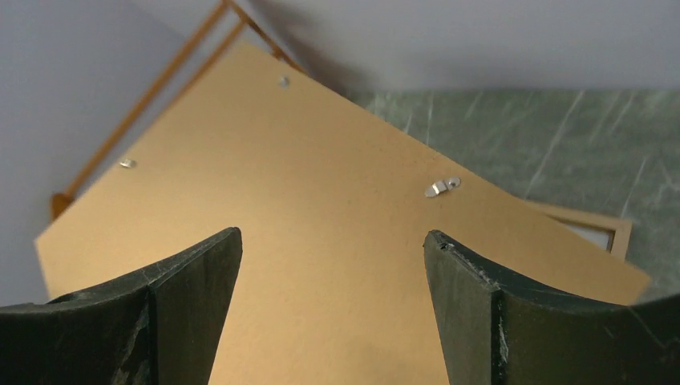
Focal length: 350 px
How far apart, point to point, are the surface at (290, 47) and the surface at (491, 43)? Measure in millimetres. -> Approx. 381 millimeters.
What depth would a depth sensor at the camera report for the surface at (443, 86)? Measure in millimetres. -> Approx. 652 millimeters.
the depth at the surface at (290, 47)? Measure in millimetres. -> Approx. 694 millimeters.
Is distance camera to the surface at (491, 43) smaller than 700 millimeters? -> Yes.
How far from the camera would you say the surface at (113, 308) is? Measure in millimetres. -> Approx. 68 millimeters.
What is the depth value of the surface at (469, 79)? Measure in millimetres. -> Approx. 609 millimeters.
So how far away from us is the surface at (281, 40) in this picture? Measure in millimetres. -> Approx. 682 millimeters.
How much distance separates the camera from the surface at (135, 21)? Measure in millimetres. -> Approx. 722 millimeters.
